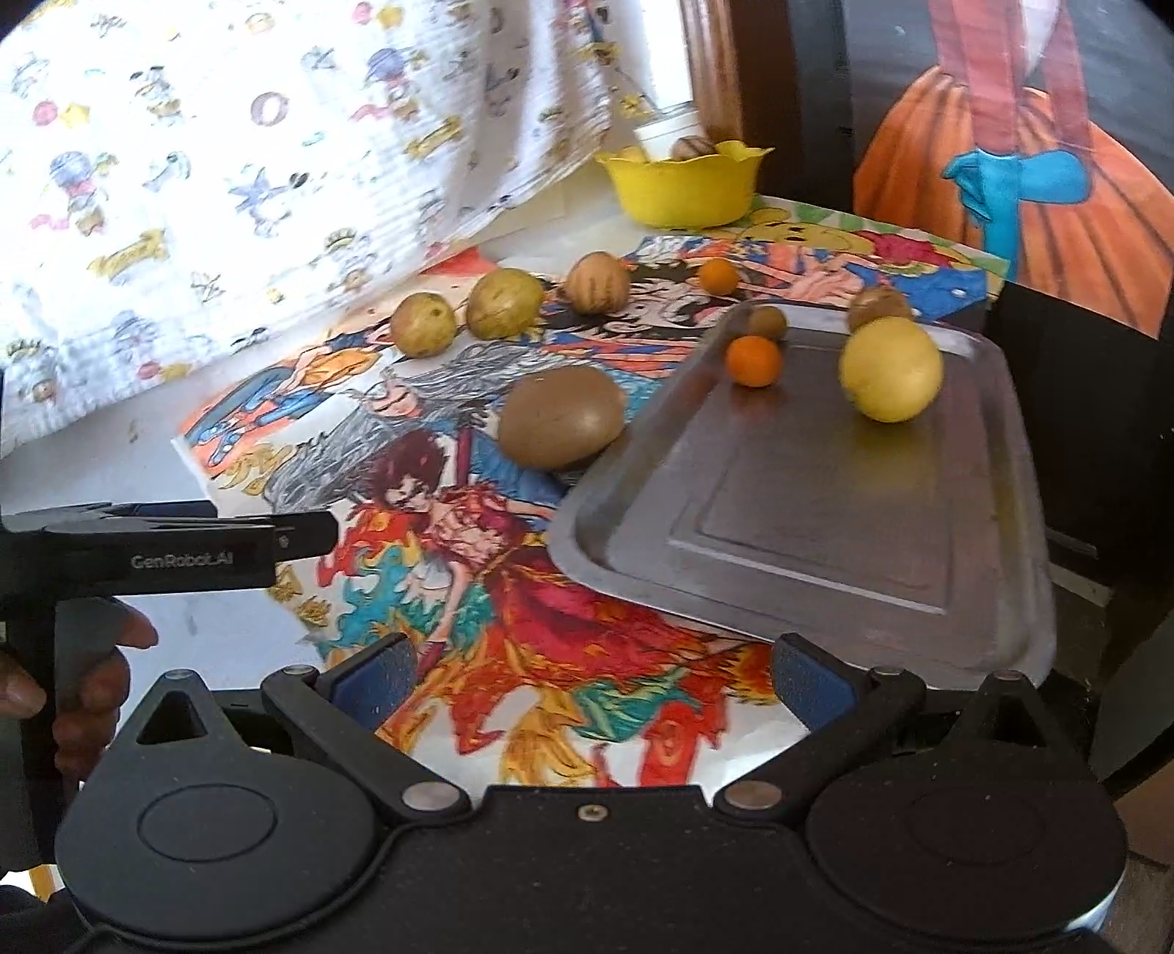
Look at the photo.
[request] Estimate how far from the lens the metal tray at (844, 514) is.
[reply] ~0.227m.
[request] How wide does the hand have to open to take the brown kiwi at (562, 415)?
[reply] ~0.063m.
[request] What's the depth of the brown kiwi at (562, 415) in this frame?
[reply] ~0.251m.
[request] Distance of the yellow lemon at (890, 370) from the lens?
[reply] ~0.240m.
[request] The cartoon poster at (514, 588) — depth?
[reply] ~0.225m.
